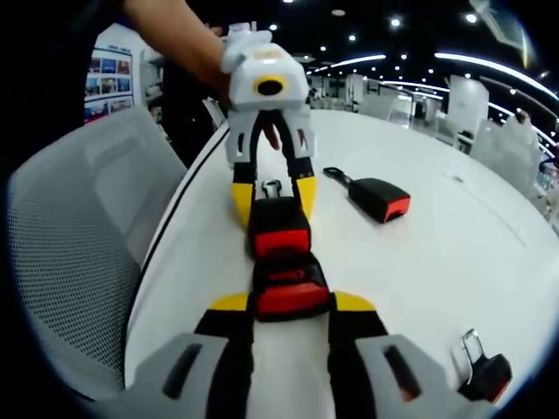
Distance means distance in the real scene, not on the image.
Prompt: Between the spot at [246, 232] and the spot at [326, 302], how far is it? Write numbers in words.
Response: eleven centimetres

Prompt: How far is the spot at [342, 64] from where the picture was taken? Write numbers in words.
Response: four hundred twenty-nine centimetres

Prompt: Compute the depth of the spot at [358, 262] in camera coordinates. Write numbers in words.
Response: fifteen centimetres

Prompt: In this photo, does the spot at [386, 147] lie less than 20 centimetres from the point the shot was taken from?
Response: no

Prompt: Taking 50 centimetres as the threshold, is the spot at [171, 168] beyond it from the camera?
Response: no

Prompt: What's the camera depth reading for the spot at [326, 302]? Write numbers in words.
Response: ten centimetres

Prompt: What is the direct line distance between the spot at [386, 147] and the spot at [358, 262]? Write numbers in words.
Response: forty-five centimetres

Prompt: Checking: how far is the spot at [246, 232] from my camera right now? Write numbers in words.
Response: nineteen centimetres

